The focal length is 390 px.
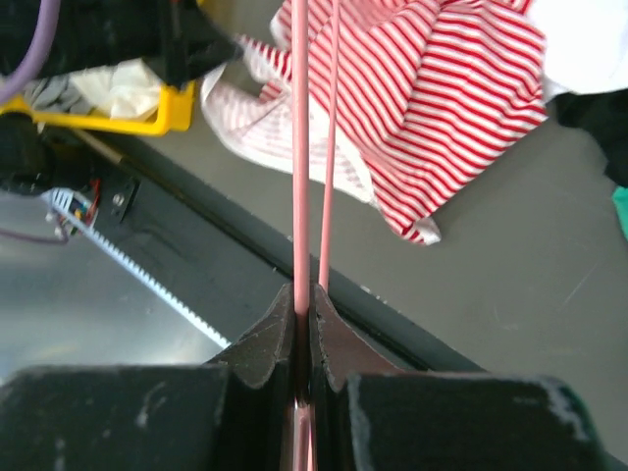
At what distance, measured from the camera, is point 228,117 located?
1.400 feet

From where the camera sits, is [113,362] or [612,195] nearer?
[612,195]

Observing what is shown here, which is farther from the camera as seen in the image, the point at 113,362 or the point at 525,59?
the point at 113,362

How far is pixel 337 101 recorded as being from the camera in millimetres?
350

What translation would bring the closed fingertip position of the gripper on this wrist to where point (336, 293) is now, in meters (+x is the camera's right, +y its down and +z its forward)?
(0.029, 0.042, 0.289)

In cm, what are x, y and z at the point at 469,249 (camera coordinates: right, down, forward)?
(15.2, 1.1, 37.6)

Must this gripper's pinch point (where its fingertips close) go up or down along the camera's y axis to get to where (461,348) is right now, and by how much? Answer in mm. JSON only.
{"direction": "down", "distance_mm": 91}

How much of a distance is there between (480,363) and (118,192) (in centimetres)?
49.7

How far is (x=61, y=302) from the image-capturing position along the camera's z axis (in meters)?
0.593

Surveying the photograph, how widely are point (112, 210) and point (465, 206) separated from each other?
46.0 centimetres

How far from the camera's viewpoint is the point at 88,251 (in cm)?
56.3

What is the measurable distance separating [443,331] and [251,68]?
1.121 ft

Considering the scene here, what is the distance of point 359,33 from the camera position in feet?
1.076

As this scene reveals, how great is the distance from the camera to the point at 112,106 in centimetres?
46.5

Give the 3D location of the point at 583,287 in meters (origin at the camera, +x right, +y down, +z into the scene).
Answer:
(0.242, 0.044, 0.341)

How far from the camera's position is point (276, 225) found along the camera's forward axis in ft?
1.486

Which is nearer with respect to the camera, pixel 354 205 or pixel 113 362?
pixel 354 205

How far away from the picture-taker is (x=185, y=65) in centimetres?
33.0

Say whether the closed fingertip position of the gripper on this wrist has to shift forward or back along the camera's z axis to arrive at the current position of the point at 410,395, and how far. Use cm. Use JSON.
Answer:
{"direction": "back", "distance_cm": 11.7}

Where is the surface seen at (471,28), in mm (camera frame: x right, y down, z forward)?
(125, -166, 301)

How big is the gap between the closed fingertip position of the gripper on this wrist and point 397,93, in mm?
234

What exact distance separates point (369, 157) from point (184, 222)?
26.2 centimetres

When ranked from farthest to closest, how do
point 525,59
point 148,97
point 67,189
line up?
1. point 67,189
2. point 148,97
3. point 525,59

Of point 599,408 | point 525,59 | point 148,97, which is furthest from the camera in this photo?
point 148,97

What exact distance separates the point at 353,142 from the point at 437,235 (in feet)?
0.394

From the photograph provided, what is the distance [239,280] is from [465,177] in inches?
11.09

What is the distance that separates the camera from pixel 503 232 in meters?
0.363
